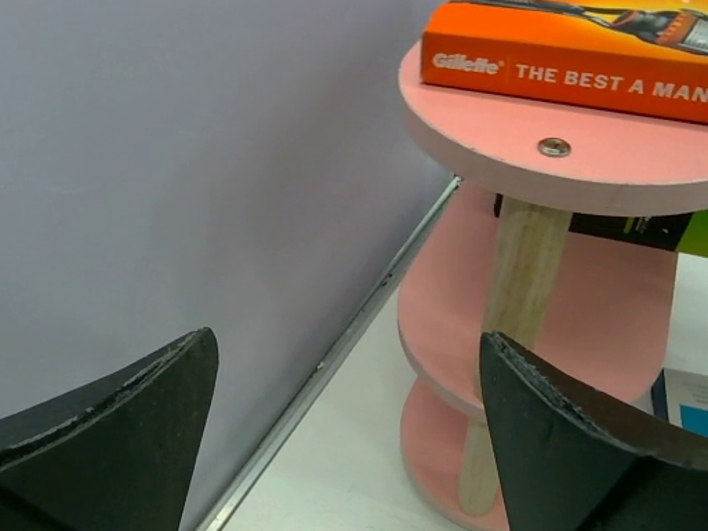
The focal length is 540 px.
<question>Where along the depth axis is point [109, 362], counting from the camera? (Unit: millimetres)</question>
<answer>Roughly 345 mm from the viewpoint.</answer>
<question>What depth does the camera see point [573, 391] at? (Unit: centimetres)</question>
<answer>I'd say 9.7 cm.</answer>
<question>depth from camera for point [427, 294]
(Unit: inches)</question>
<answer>15.1 in or so.</answer>
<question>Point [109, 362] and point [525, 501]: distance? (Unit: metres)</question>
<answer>About 0.304 m apart.</answer>
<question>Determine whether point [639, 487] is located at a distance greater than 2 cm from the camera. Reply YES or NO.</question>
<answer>YES.</answer>
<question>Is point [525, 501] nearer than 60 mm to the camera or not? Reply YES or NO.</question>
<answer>NO.</answer>
